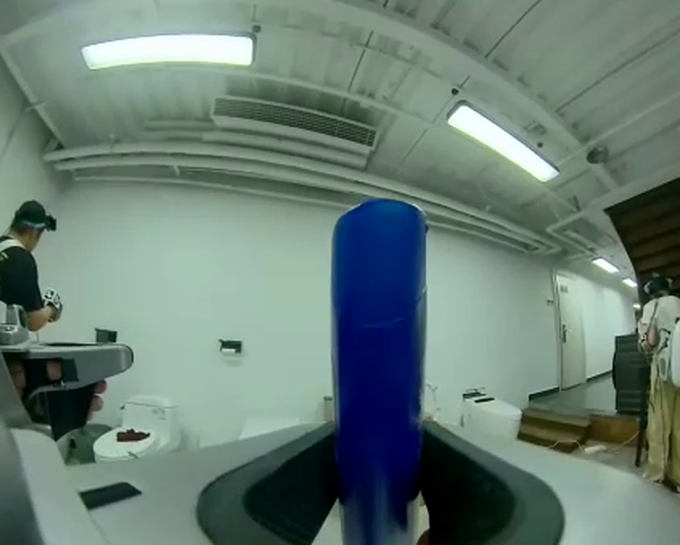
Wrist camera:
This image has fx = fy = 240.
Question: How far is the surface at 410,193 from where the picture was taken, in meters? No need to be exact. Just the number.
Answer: 2.22

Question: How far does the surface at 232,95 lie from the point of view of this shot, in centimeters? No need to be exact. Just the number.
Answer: 159

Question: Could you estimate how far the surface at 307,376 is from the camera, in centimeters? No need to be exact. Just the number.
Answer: 203

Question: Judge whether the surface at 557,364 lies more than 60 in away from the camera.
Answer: yes

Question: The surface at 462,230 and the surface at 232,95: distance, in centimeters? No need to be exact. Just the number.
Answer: 266

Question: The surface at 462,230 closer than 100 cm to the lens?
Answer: no

